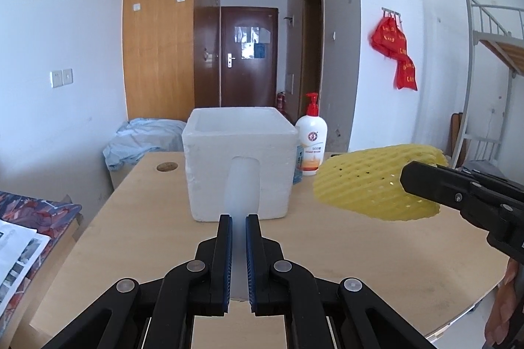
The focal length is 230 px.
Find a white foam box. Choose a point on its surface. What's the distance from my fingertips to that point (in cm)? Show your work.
Where the fingertips would meet: at (236, 221), depth ≈ 13.1 cm
White foam box: at (222, 136), depth ≈ 32.5 cm
Ahead = object depth - fingertip depth = 32.5 - 13.1 = 19.4 cm
Right of the fingertips ≈ -2.1 cm
Down from the fingertips ≈ -7.2 cm
Total distance = sqrt(ahead^2 + right^2 + down^2) = sqrt(19.4^2 + (-2.1)^2 + (-7.2)^2) = 20.8 cm
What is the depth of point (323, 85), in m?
2.260
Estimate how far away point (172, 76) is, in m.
1.638
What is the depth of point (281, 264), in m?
0.081
